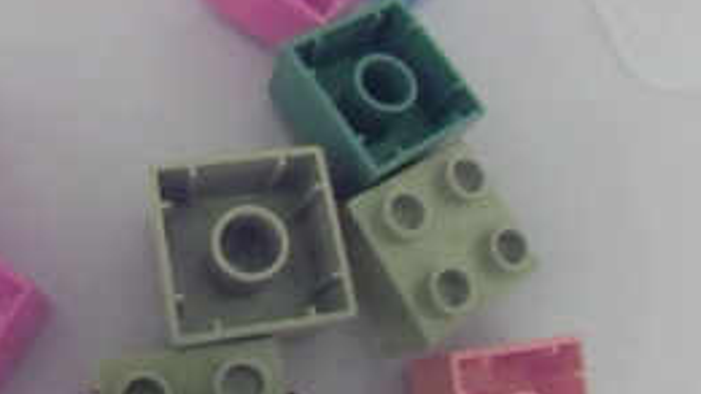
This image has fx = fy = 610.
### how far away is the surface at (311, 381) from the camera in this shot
119 millimeters

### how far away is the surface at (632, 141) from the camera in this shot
169 millimeters

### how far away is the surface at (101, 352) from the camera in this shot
108 millimeters

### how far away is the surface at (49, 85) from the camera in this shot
123 millimeters

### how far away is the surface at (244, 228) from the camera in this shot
107 millimeters

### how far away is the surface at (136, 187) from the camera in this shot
121 millimeters

